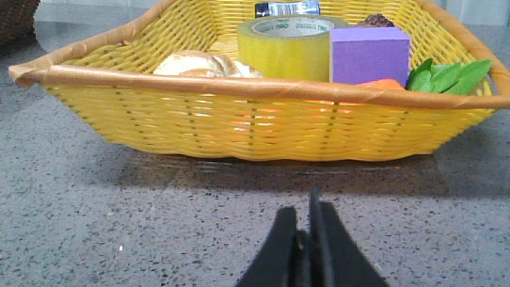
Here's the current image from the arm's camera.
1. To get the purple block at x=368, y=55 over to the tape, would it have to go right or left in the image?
left
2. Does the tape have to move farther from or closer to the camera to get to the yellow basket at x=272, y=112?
closer
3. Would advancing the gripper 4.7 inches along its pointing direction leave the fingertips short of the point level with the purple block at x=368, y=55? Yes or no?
yes
